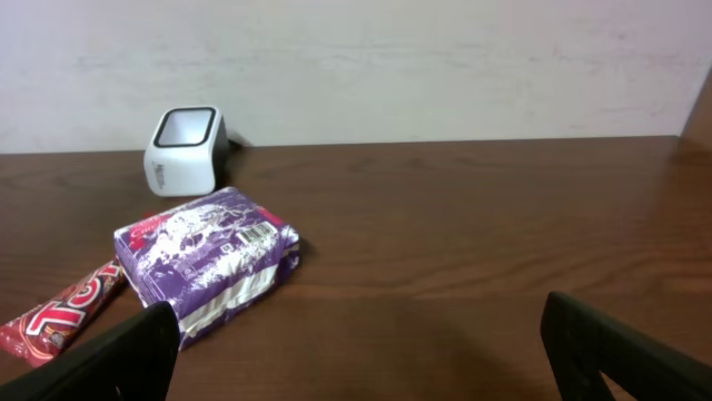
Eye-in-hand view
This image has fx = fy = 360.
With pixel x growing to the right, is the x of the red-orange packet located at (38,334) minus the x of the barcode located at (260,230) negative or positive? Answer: negative
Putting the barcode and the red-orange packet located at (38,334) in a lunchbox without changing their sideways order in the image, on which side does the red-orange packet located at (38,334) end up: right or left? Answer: left
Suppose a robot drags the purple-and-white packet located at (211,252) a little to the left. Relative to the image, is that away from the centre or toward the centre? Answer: away from the centre
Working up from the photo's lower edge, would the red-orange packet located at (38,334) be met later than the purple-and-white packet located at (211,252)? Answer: no
